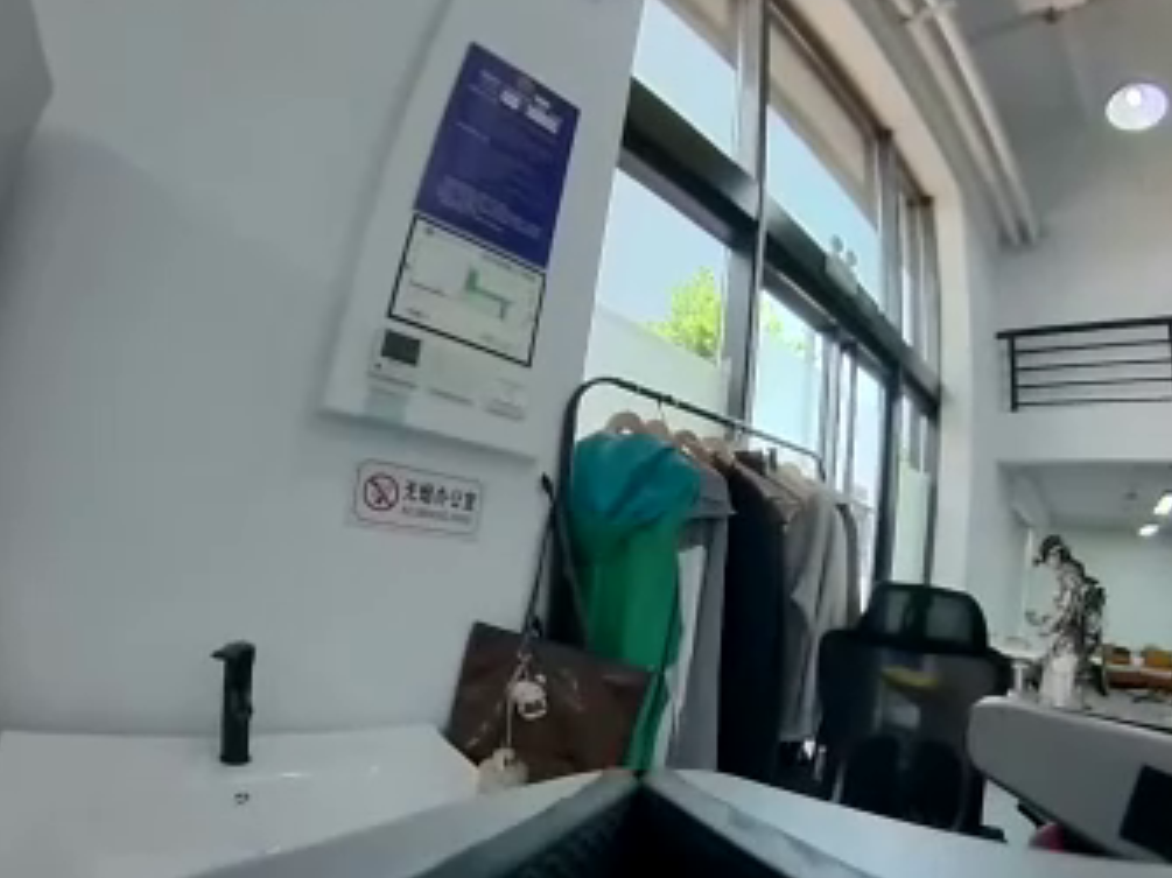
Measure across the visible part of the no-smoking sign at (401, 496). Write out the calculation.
Physical size ~ 23.2 cm
Edge pixels: (356, 490), (481, 508)
Apparent size = sqrt((481 - 356)**2 + (508 - 490)**2) = 126 px
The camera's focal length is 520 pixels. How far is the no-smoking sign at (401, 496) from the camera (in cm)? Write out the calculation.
Depth = focal length * physical size / apparent size = 520 * 23.2 / 126 = 95.7 cm
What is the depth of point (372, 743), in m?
0.807
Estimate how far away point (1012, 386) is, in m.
4.066
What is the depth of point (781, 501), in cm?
126.3
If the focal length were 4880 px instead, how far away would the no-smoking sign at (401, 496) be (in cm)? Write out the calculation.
Depth = focal length * physical size / apparent size = 4880 * 23.2 / 126 = 898.5 cm
